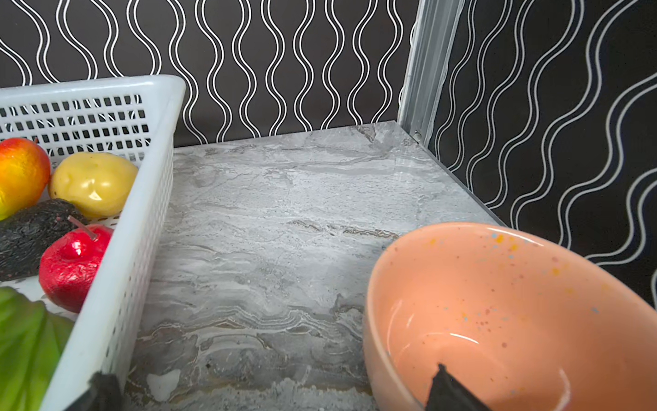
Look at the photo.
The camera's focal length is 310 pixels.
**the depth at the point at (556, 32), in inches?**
About 12.5 in.

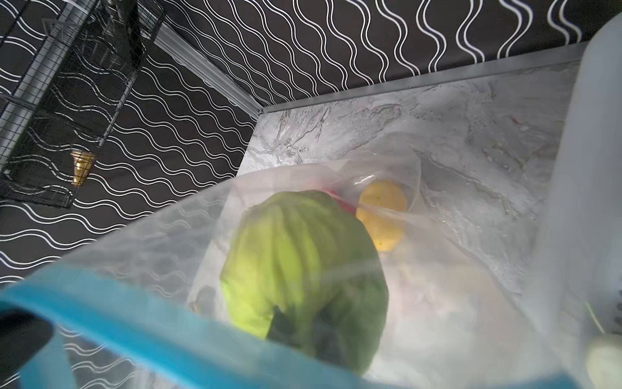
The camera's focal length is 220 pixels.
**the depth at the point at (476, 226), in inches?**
About 9.0 in.

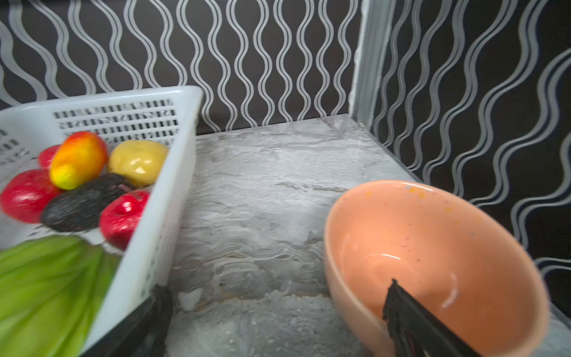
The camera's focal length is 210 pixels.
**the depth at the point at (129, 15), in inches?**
About 13.3 in.

